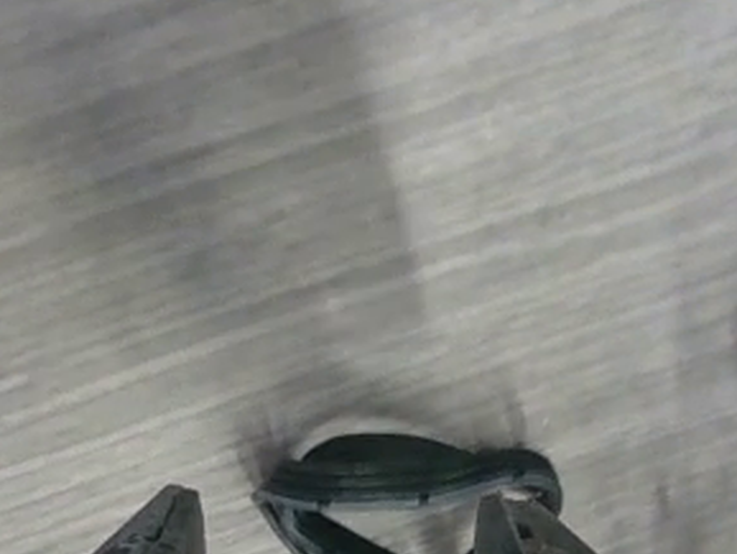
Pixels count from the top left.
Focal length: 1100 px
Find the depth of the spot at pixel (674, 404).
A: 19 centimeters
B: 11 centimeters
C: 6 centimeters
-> A: 19 centimeters
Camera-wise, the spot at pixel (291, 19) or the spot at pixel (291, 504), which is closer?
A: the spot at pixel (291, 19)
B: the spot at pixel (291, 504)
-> A: the spot at pixel (291, 19)
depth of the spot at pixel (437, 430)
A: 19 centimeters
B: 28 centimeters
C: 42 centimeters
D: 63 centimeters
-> A: 19 centimeters
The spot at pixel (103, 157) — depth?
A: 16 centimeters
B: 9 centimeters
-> A: 16 centimeters
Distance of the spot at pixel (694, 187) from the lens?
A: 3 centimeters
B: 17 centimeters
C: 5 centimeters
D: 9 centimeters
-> B: 17 centimeters
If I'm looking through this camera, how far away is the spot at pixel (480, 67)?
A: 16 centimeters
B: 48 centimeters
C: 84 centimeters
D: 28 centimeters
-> A: 16 centimeters
